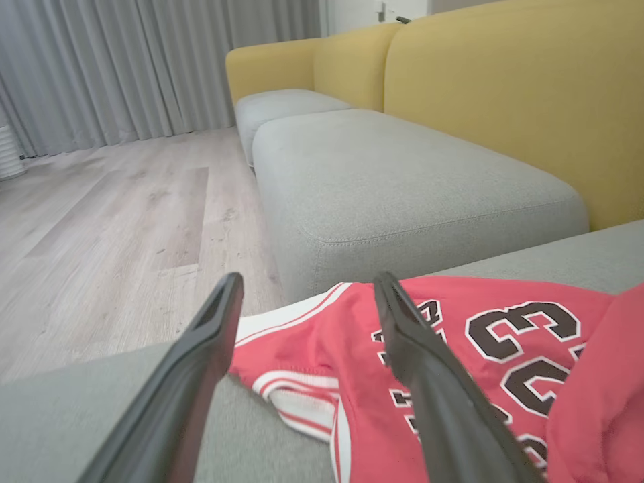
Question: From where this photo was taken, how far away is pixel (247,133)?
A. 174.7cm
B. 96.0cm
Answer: A.

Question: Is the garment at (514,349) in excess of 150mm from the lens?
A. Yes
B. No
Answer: A.

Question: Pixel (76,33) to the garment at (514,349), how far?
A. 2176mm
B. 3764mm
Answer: B.

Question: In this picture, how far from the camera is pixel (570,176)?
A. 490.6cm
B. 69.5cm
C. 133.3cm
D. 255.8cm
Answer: B.

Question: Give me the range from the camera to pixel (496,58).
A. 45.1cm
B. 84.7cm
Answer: B.

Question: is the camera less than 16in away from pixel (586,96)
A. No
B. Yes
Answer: A.

